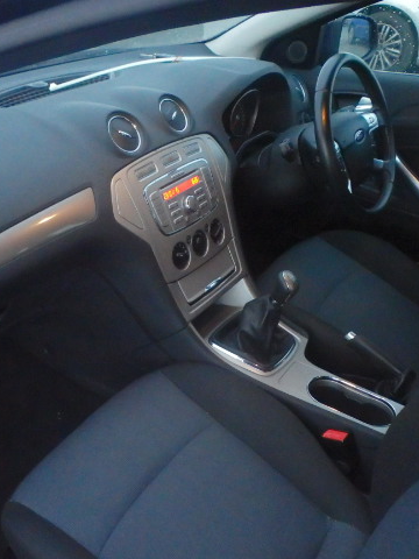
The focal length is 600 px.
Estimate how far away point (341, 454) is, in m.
1.08
